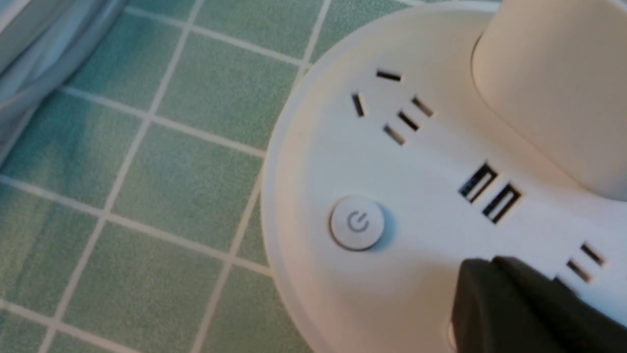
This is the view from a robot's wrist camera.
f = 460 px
If you stretched a string from point (x=500, y=200) straight to point (x=497, y=172), how long would it be? Tell me briefly. It's about 0.3 inches.
If you measured from the camera, would point (x=497, y=172) or point (x=175, y=211) be closer? Tell me briefly. Point (x=497, y=172) is nearer.
Where along the depth axis is point (x=163, y=126), counting from the camera? Tell me briefly. That's 6.7 inches.
in the picture how much farther away point (x=188, y=30) is than point (x=500, y=200)
Tell me briefly. Close to 1.8 inches.
